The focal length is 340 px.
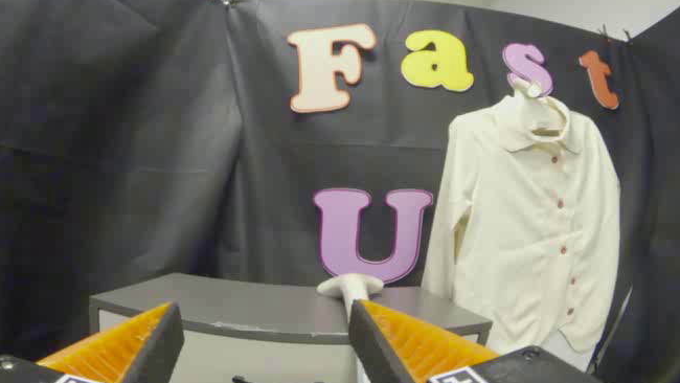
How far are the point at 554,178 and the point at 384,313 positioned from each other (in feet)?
1.963

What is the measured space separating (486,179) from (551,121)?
25.2cm

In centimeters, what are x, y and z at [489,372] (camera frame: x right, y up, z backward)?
(4.7, -6.1, -8.1)

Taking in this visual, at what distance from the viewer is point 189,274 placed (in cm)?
67.1

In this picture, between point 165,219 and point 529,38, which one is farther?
point 529,38

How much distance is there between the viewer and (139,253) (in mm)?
562

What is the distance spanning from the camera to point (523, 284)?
1.704 feet

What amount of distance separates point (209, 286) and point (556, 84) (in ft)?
4.119

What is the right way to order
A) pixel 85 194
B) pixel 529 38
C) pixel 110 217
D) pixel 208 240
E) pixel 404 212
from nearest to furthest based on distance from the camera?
pixel 85 194 < pixel 110 217 < pixel 208 240 < pixel 404 212 < pixel 529 38

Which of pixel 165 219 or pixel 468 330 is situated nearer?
pixel 468 330

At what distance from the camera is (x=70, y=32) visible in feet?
1.155

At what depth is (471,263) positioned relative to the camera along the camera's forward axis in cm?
53.0

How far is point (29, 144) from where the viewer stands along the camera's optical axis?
1.066 feet

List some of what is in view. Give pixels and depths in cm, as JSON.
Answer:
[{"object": "cream long-sleeved buttoned shirt", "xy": [531, 221], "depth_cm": 54.9}, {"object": "grey-topped drawer cabinet", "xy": [244, 310], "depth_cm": 42.5}, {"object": "white plastic garment steamer", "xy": [350, 287], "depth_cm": 47.4}]

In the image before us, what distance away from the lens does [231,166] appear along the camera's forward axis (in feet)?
2.670

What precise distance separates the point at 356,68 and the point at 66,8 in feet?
2.569

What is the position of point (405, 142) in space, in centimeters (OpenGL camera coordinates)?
(18.4, 15.0, -93.2)

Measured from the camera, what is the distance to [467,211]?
541 millimetres
